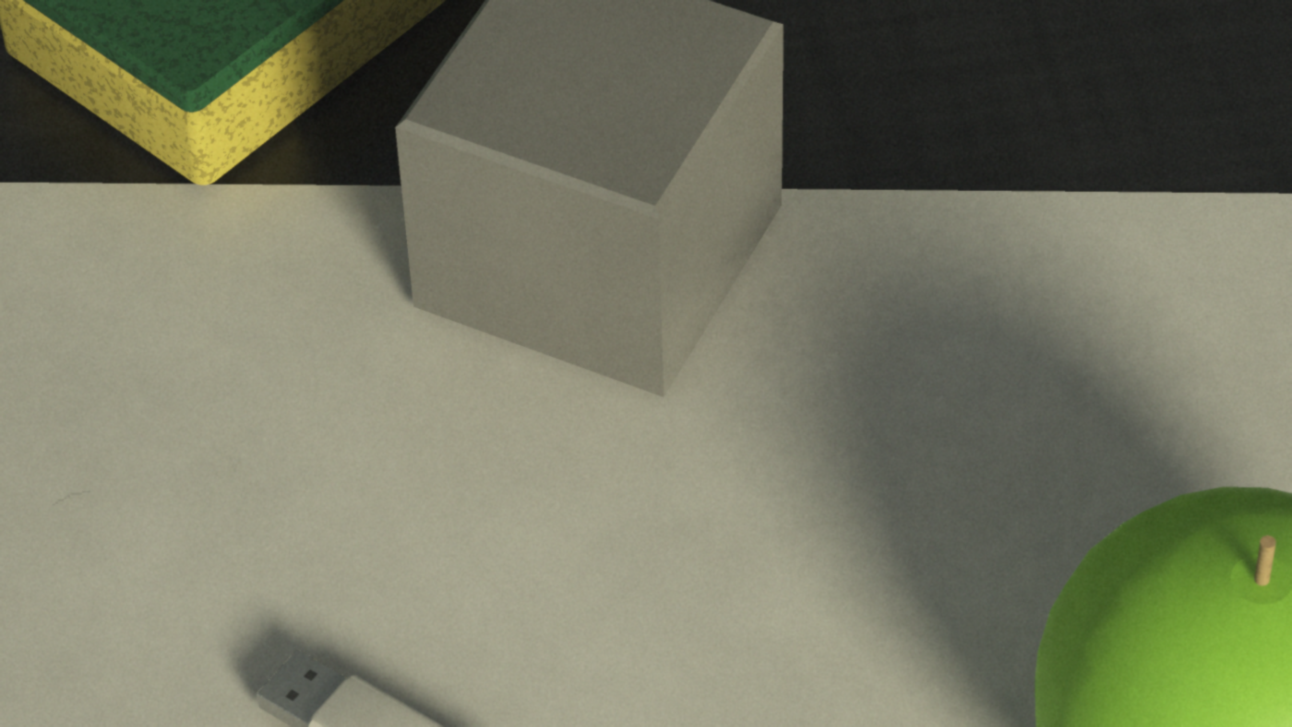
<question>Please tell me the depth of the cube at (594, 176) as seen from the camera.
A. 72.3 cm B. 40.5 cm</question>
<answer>A</answer>
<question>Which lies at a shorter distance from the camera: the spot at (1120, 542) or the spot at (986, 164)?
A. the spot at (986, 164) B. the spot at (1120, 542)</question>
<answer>B</answer>
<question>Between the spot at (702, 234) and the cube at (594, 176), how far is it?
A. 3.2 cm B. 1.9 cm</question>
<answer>A</answer>
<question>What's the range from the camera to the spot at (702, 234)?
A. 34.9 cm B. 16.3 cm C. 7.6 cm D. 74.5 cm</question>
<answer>D</answer>
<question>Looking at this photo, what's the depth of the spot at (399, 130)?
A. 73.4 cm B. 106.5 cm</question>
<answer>A</answer>
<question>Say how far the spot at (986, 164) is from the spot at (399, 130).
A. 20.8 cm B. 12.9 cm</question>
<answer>B</answer>
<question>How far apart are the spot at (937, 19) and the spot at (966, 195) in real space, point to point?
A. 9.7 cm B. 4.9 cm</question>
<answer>B</answer>
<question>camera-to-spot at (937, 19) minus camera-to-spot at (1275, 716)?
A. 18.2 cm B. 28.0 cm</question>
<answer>A</answer>
